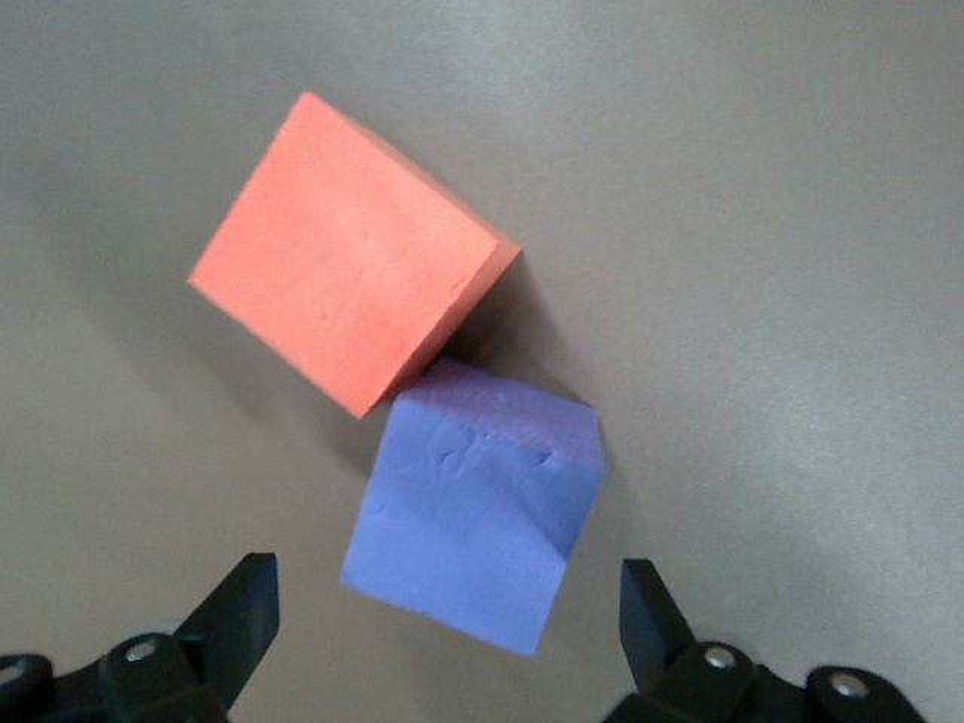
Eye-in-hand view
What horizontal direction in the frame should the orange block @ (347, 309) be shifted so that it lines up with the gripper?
right

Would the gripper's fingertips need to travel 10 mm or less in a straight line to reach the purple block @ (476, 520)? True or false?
false

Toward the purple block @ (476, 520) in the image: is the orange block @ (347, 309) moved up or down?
down

